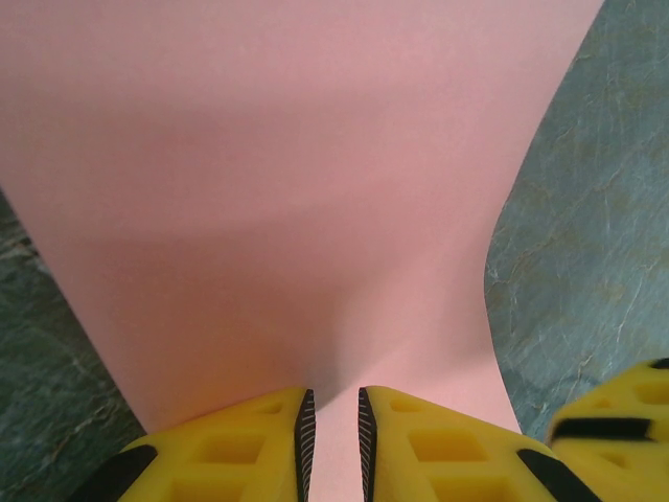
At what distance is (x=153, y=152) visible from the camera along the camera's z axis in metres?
0.063

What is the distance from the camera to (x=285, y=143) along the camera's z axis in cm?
7.6

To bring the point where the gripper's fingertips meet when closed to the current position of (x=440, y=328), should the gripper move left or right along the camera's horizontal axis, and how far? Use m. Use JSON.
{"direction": "right", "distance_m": 0.031}

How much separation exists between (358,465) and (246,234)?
0.243 ft

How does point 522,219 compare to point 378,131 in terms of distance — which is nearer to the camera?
point 378,131

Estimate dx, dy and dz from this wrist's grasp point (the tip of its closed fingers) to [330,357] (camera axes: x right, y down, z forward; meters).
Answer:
(-0.001, -0.010, 0.001)

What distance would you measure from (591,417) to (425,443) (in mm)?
66

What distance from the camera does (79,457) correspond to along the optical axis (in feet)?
0.218

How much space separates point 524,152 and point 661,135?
12.7 cm

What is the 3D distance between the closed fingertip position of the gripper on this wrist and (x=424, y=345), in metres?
0.036

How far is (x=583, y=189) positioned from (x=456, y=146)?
0.086m

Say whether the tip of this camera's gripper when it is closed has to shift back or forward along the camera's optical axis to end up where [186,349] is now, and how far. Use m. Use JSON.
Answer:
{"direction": "back", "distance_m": 0.020}

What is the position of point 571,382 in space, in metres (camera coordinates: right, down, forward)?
(0.117, 0.063, 0.198)

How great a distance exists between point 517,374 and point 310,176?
127 mm

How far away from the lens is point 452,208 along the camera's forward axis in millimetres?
111

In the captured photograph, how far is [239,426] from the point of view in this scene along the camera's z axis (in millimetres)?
71

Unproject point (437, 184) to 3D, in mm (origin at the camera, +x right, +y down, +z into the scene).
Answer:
(27, -17, 104)

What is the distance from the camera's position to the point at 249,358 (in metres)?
0.082

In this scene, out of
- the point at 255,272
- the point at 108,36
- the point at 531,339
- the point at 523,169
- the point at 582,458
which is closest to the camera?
the point at 108,36

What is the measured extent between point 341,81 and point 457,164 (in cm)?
4.3

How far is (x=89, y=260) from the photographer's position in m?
0.061

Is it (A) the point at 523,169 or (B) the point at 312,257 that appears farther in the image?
(A) the point at 523,169

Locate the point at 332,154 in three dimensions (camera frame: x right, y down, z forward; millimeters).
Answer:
(1, -20, 83)

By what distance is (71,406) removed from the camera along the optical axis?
0.064 m

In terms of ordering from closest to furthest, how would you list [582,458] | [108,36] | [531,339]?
[108,36], [582,458], [531,339]

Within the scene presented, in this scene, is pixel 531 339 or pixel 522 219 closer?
pixel 522 219

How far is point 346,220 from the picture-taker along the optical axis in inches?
3.48
